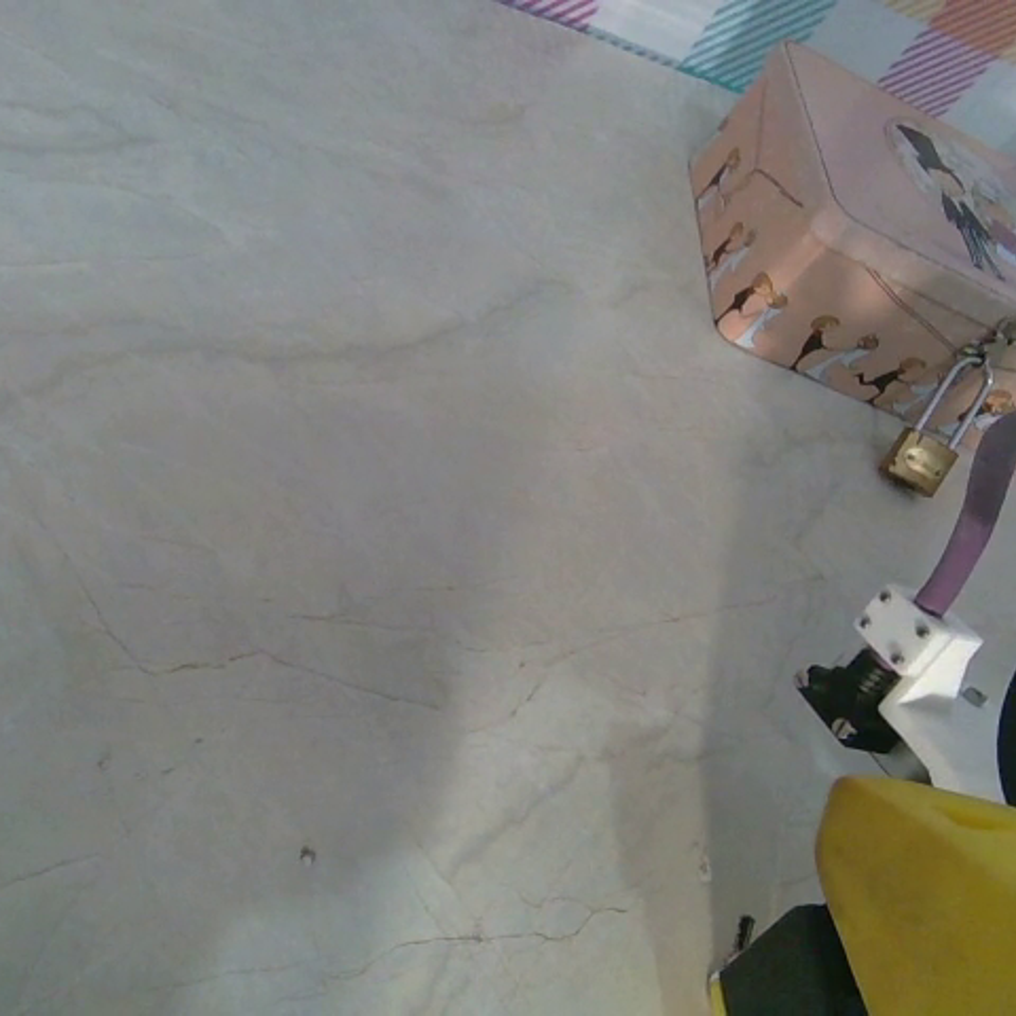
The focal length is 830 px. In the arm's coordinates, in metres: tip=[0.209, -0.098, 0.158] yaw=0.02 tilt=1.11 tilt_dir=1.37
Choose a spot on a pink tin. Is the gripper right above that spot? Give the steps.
Pink tin: at (868, 238)
Going straight down, the gripper lands at: (169, 967)
Error right in the image ≈ 0.260 m
Error up in the image ≈ 0.296 m
Image right, in the arm's axes = (cos(yaw), sin(yaw)) = (cos(0.02), sin(0.02)) = (1.000, 0.020)
Image up, in the arm's axes = (-sin(yaw), cos(yaw)) = (-0.020, 1.000)
Move = error right · image right + error up · image up = 0.260 · (1.000, 0.020) + 0.296 · (-0.020, 1.000) = (0.254, 0.301) m
Target = tip + move = (0.209, -0.098) + (0.254, 0.301) = (0.463, 0.203) m
Length of the move = √(0.254² + 0.301²) = 0.394 m
Lined up (within 0.02 m)? 0.394 ≥ 0.02, so no
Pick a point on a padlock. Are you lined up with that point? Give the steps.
Padlock: at (917, 460)
Going straight down, the gripper lands at: (169, 967)
Error right in the image ≈ 0.340 m
Error up in the image ≈ 0.236 m
Image right, in the arm's axes = (cos(yaw), sin(yaw)) = (cos(0.02), sin(0.02)) = (1.000, 0.020)
Image up, in the arm's axes = (-sin(yaw), cos(yaw)) = (-0.020, 1.000)
Move = error right · image right + error up · image up = 0.340 · (1.000, 0.020) + 0.236 · (-0.020, 1.000) = (0.335, 0.243) m
Target = tip + move = (0.209, -0.098) + (0.335, 0.243) = (0.544, 0.145) m
Length of the move = √(0.335² + 0.243²) = 0.414 m
Lined up (within 0.02 m)? 0.414 ≥ 0.02, so no
